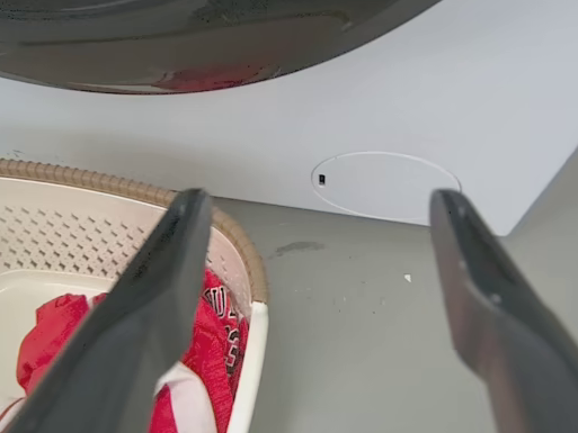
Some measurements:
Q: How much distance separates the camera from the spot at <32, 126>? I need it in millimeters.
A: Its depth is about 448 mm.
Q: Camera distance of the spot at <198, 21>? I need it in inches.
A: Depth: 9.8 in.
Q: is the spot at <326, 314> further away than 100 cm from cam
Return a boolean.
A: False
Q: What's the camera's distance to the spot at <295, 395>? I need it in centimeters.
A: Roughly 45.9 cm from the viewpoint.
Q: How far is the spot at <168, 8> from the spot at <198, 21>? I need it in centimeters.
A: Estimated: 1.5 cm.
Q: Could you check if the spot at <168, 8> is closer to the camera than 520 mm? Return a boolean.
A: True
